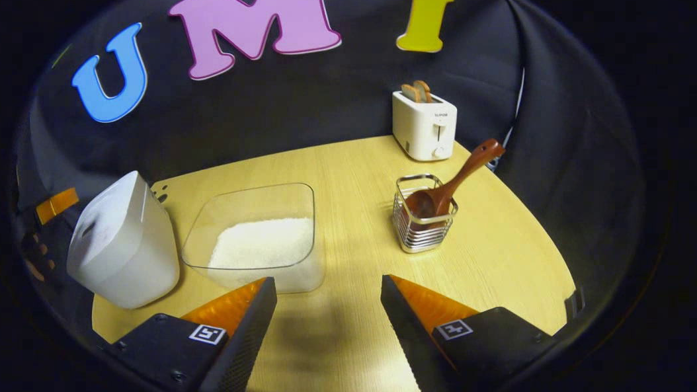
I'm checking: the spot at [290, 153] further than 44in from the camera?
Answer: no
Give me the depth of the spot at [424, 250].
Answer: The camera is 13.4in from the spot at [424, 250].
I'd like the distance from the camera to the spot at [246, 243].
Answer: Somewhere near 13.4in.
What's the depth of the spot at [422, 315] in this frame?
Answer: That's 3.6in.
Find out if the spot at [314, 139] is farther than 16in from the camera
Answer: yes
Estimate depth: the spot at [317, 199].
Answer: About 18.7in.
The spot at [317, 199] is how far from the spot at [422, 315]?
Answer: Just about 16.0in.
